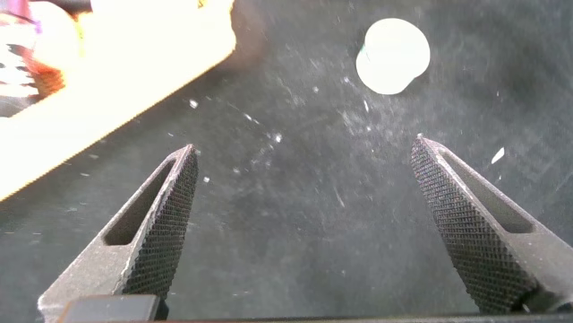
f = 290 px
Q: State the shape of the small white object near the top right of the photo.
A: Roughly round
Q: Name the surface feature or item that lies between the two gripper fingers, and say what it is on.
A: White specks on the dark surface
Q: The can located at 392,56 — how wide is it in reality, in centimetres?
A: 6.4 cm.
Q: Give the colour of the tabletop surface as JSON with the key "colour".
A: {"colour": "dark grey"}
